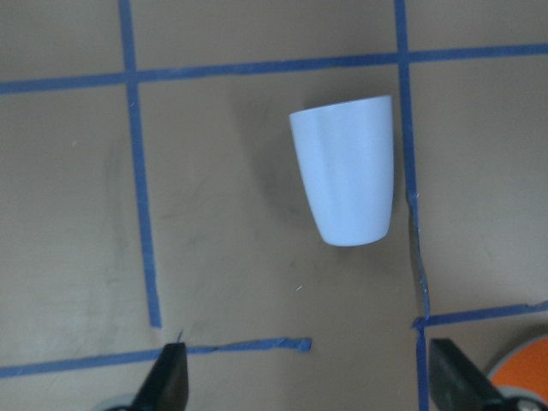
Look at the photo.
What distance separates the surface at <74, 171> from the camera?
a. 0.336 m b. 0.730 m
a. 0.336 m
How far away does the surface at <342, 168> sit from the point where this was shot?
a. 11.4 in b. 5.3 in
a. 11.4 in
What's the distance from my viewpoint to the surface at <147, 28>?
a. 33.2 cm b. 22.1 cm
a. 33.2 cm
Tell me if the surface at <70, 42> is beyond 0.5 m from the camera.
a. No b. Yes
a. No
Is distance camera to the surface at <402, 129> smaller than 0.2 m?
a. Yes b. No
b. No
